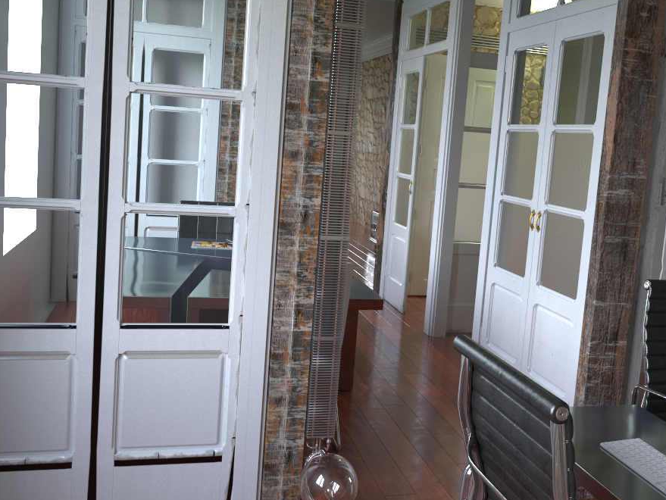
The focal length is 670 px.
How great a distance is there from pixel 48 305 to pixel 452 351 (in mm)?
3144

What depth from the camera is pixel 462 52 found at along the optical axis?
15.9 ft

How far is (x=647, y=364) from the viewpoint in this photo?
2492mm

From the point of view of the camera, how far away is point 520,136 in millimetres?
3964

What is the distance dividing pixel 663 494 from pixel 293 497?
1554 millimetres

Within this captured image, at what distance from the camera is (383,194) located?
6429 mm

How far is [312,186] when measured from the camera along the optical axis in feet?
8.30

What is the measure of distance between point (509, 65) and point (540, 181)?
2.73 feet

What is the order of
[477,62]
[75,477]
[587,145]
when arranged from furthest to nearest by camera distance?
[477,62], [587,145], [75,477]

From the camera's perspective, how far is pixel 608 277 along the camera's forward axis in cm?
280

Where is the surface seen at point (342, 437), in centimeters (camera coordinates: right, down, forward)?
(5, 92, 338)

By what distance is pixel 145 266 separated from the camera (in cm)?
247

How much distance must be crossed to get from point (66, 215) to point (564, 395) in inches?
101

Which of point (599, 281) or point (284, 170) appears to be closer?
point (284, 170)

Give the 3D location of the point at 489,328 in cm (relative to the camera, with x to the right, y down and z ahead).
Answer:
(99, 49, 430)

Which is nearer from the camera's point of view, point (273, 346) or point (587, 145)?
point (273, 346)

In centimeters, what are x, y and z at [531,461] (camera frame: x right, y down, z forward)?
(40, 43, 140)

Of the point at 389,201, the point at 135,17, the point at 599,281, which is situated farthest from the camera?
the point at 389,201

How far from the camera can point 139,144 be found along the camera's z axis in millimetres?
2387

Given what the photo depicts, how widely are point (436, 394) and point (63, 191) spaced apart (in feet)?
8.31

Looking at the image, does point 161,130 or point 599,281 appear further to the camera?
point 599,281

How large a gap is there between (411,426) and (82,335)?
1.83 metres

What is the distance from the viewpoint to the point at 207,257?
2.52 metres
